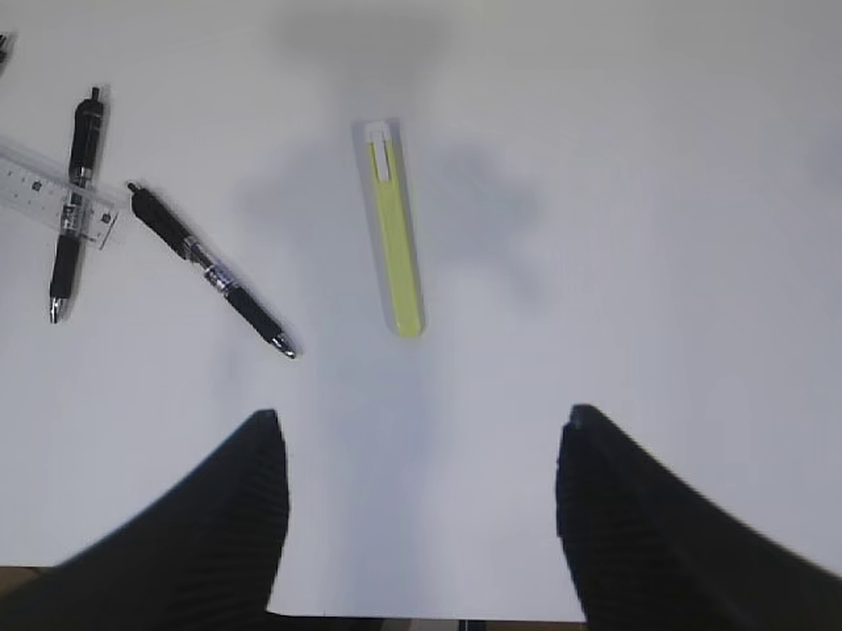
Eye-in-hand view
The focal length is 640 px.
**Report the distance the yellow capped knife located at x=396, y=225 lies ahead of the fingertips along the gripper's heading. Report lengths in inches. Number only.**
10.1

